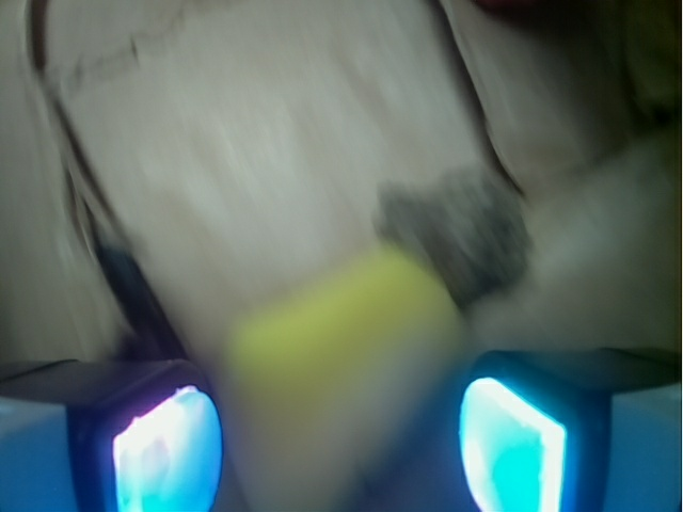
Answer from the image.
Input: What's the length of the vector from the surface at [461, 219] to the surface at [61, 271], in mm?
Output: 110
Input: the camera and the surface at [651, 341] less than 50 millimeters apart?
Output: nope
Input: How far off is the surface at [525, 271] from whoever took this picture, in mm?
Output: 98
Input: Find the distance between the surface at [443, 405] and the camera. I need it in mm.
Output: 96
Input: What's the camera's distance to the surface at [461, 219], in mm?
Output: 97
